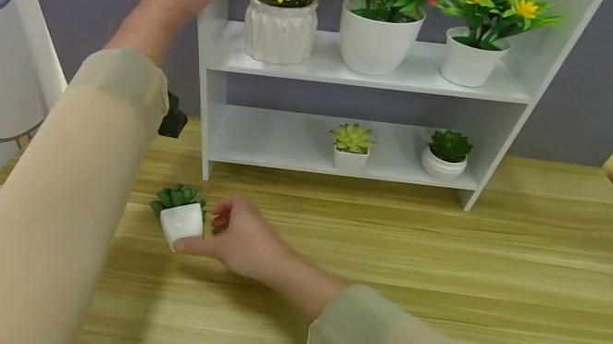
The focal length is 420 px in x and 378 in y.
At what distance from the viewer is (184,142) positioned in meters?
0.70

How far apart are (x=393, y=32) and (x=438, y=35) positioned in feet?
0.22

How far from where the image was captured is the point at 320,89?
0.69 meters

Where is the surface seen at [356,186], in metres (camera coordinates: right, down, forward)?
(0.076, 0.024, 0.665)

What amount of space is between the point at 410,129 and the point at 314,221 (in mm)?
251

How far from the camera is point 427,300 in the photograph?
527mm

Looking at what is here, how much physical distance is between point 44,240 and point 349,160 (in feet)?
1.37

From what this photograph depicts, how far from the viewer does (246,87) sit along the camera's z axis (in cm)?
68.6

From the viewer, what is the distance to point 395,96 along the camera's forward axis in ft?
2.31

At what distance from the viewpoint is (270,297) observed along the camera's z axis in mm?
508

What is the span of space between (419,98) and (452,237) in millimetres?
253

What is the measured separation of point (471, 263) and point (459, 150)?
0.17 meters

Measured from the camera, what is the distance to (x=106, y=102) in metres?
0.31

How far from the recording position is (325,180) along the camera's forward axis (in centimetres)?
65.9

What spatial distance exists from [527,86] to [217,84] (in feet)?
1.50

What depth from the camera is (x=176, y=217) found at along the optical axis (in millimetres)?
530

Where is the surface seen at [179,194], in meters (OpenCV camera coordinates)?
(-0.164, 0.032, 0.540)

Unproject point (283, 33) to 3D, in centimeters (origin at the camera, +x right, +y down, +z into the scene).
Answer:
(-2.7, -18.1, 47.1)
